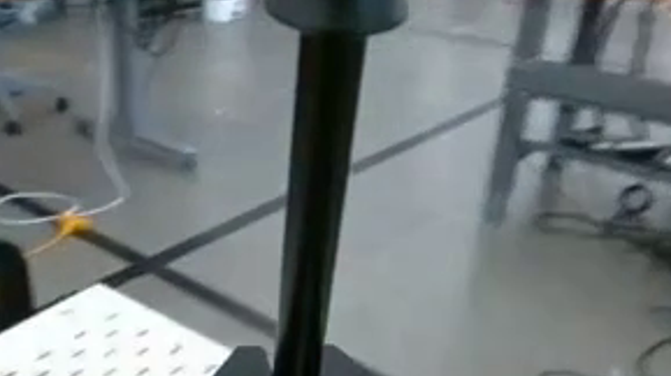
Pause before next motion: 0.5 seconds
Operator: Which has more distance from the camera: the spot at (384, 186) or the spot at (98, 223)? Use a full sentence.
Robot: Checking the spot at (98, 223) against the spot at (384, 186), the farther from the camera turns out to be the spot at (384, 186).
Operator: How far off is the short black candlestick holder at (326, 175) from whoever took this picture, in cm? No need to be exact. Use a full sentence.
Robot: The camera's distance to the short black candlestick holder at (326, 175) comes out to 8 cm.
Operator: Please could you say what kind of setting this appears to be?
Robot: It appears to be an indoor workspace with a smooth grey floor marked by dark lines.
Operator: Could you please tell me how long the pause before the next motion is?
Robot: 0.5 seconds
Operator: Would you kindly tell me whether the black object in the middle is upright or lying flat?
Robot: It is roughly upright, with a slight tilt.
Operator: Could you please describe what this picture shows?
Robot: A dark post-like object with a wider top stands in the foreground, with a white panel with small slots at the lower left and a grey floor with dark lines, cables and furniture legs behind it.
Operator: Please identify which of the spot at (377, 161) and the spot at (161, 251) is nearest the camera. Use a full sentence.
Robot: Of the spot at (377, 161) and the spot at (161, 251), the shallower in depth is the spot at (161, 251).
